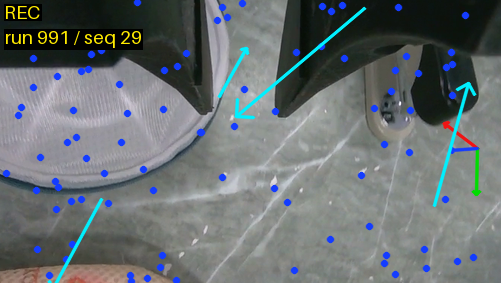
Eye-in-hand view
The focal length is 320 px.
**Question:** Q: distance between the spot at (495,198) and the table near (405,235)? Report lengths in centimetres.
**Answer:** 9.5 cm

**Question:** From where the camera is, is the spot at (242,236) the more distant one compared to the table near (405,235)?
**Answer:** no

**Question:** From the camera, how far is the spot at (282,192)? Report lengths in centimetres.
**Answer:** 21.0 cm

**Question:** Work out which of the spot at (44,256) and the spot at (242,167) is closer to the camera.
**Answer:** the spot at (44,256)

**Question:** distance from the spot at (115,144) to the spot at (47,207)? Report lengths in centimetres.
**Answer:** 4.9 cm

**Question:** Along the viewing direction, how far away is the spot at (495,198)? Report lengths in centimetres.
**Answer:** 26.9 cm

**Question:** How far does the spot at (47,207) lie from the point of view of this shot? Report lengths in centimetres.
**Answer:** 16.5 cm

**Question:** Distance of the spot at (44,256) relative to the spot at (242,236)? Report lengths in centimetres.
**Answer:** 10.9 cm

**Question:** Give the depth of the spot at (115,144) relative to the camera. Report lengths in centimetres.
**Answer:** 17.6 cm

